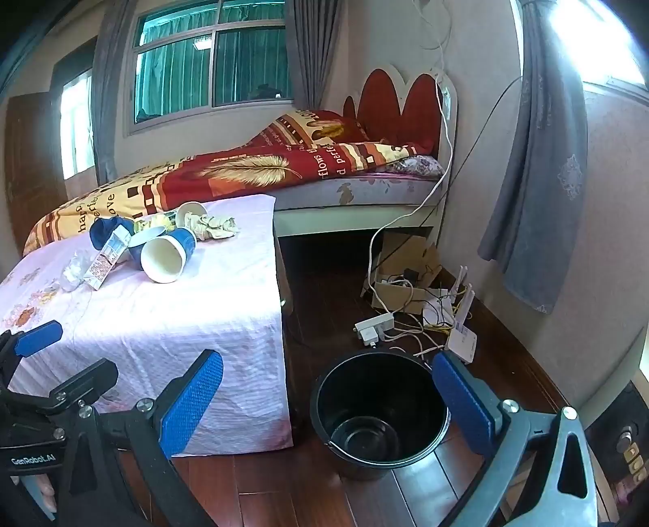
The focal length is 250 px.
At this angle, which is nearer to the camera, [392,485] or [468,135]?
[392,485]

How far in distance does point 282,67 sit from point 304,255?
1910mm

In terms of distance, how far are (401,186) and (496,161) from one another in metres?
0.38

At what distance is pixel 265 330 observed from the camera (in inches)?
10.97

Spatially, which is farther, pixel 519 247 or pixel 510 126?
pixel 510 126

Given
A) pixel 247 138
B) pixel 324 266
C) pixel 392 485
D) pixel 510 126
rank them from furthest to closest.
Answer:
pixel 247 138
pixel 324 266
pixel 510 126
pixel 392 485

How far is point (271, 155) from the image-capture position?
76.1 cm

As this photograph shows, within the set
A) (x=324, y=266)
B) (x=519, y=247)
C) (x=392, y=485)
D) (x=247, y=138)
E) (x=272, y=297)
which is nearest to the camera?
(x=272, y=297)

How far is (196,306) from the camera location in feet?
0.87

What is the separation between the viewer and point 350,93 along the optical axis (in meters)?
1.69

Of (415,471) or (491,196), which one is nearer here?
(415,471)

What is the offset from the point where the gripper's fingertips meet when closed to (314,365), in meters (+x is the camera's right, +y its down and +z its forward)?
(-0.038, 0.222, 0.592)

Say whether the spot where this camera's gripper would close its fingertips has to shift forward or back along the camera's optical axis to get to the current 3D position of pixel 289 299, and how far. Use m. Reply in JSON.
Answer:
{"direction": "forward", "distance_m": 0.173}

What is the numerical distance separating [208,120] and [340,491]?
2.45 m

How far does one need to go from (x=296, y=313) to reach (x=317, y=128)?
1165 millimetres

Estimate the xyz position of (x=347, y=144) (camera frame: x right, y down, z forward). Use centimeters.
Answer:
(7.6, -49.8, 82.5)

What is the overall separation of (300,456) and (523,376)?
744mm

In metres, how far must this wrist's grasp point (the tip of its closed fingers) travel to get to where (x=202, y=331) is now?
0.19

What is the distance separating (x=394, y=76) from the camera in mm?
1025

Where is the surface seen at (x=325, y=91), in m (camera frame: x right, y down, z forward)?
(-0.019, -1.660, 1.751)

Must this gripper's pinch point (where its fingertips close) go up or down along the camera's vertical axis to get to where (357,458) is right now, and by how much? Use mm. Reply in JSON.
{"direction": "down", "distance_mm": 216}

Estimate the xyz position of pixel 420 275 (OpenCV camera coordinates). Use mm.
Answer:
(391, -14, 997)

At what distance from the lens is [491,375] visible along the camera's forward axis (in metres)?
0.64

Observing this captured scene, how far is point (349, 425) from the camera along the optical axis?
0.53 metres

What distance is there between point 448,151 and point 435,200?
0.734 feet

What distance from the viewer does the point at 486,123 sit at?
0.64m

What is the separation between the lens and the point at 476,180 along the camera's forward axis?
77.3 centimetres
